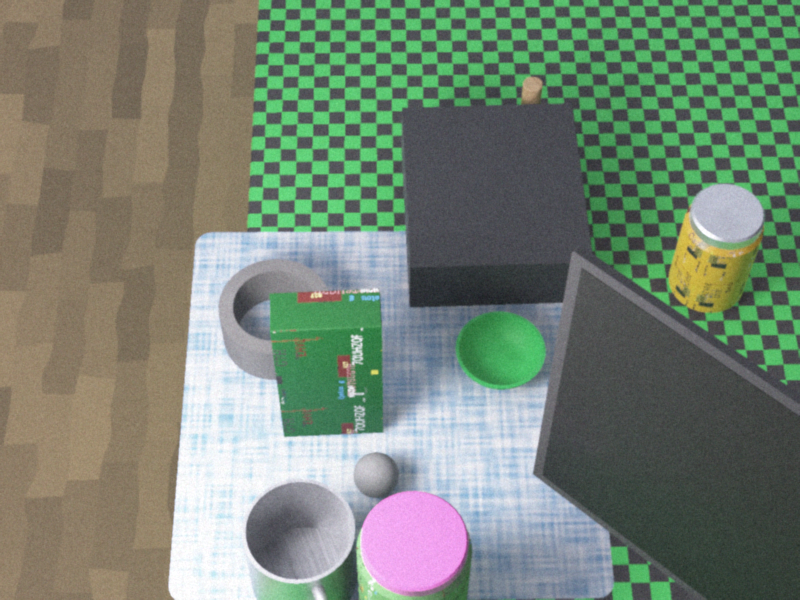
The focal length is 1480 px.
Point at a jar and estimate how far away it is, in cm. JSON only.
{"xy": [717, 248], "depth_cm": 131.8}
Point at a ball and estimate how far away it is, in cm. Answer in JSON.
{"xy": [376, 475], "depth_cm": 126.5}
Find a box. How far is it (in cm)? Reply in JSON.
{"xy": [491, 203], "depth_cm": 138.5}
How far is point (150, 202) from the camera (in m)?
2.400
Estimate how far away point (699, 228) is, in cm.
131.3
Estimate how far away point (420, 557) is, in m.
1.120
